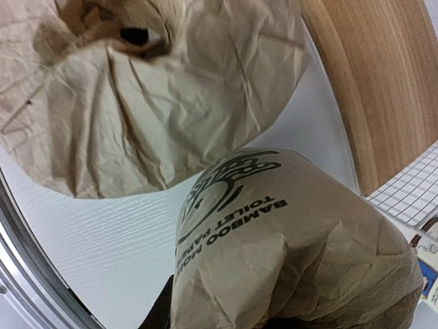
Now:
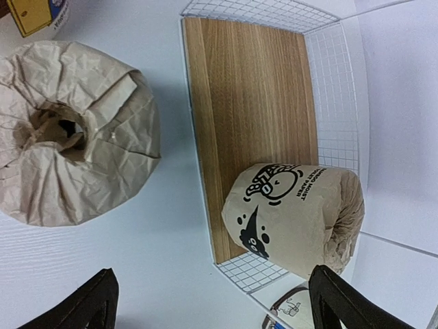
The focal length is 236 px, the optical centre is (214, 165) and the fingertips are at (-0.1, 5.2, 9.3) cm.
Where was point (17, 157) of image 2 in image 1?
[42, 81]
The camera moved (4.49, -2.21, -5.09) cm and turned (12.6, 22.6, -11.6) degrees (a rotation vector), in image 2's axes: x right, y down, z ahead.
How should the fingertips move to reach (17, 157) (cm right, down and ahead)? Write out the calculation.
Same point in image 1: (42, 81)
Lens distortion: too large to triangulate
Depth ≈ 9.0 cm
Right of the camera ≈ -10.0 cm
Down from the camera ≈ -0.4 cm
Offset = (right, down, depth) - fingertips = (-10.0, -0.4, 9.0) - (-0.1, 5.2, 9.3) = (-9.9, -5.6, -0.3) cm
Between the fingers? no
